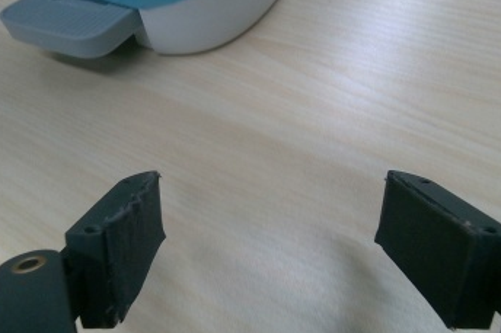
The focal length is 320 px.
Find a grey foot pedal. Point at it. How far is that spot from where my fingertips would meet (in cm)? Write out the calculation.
Where the fingertips would meet: pixel (266, 184), depth ≈ 11.2 cm
Grey foot pedal: pixel (75, 25), depth ≈ 15.5 cm
Forward = object depth − fingertip depth = 15.5 − 11.2 = 4.3 cm
Right of the fingertips ≈ -9.1 cm
Down from the fingertips ≈ -7.6 cm
Straight-line distance = √(forward² + right² + down²) = √(4.3² + (-9.1)² + (-7.6)²) = 12.6 cm
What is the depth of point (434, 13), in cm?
21.1
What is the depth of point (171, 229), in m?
0.13
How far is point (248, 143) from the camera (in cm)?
15.1
